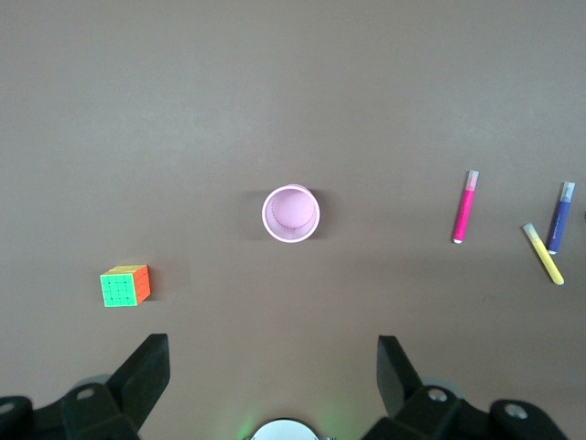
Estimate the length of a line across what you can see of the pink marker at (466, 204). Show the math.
Real span ≈ 13.3 cm
Opposite edges: (457, 243), (474, 171)
Span in pixels = √((474 - 457)² + (243 - 171)²) = 74 px
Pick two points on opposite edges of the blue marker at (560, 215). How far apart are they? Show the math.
Real span ≈ 12.9 cm
Opposite edges: (551, 253), (569, 182)
Span in pixels = √((569 - 551)² + (253 - 182)²) = 73 px
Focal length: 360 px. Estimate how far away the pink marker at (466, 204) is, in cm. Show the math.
Depth = focal length × real span / span in pixels = 360 × 13.3 / 74 = 64.7 cm
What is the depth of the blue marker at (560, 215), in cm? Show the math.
Depth = focal length × real span / span in pixels = 360 × 12.9 / 73 = 63.6 cm
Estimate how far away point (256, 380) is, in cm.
71.5
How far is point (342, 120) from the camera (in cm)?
62.6
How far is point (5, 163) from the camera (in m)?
0.656
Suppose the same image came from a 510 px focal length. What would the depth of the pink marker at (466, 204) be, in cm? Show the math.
Depth = focal length × real span / span in pixels = 510 × 13.3 / 74 = 91.7 cm
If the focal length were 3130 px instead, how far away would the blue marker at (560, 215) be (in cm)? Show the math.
Depth = focal length × real span / span in pixels = 3130 × 12.9 / 73 = 553.1 cm
